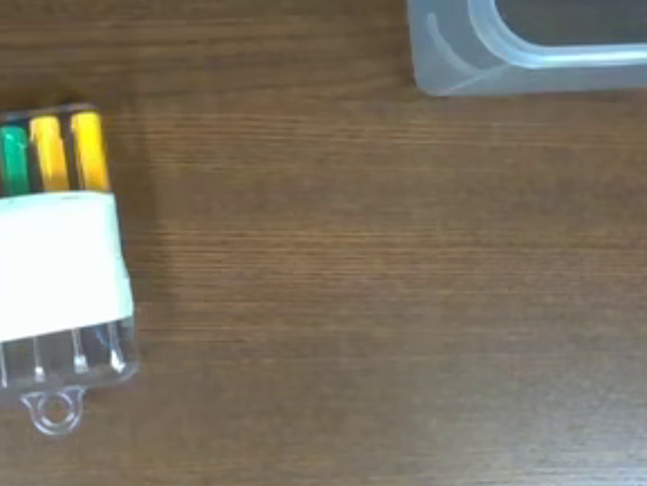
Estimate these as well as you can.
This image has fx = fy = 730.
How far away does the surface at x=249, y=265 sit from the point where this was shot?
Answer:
Approx. 30.6 centimetres
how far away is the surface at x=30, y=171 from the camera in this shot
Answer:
Approx. 27.7 centimetres
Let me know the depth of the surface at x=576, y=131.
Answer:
Approx. 33.2 centimetres
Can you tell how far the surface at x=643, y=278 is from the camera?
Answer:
Approx. 33.6 centimetres
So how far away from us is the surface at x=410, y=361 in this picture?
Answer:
Approx. 31.7 centimetres
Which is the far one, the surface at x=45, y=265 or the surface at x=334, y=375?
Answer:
The surface at x=334, y=375
